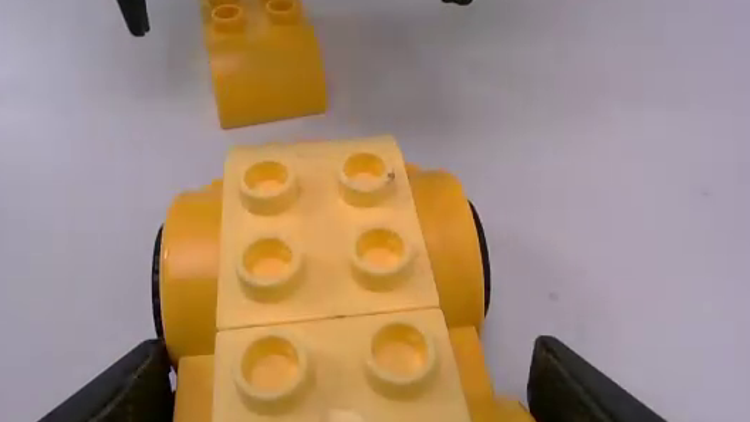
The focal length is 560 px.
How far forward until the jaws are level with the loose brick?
8.4 centimeters
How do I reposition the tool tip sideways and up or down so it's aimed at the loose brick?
left by 2.5 centimeters and up by 2.7 centimeters
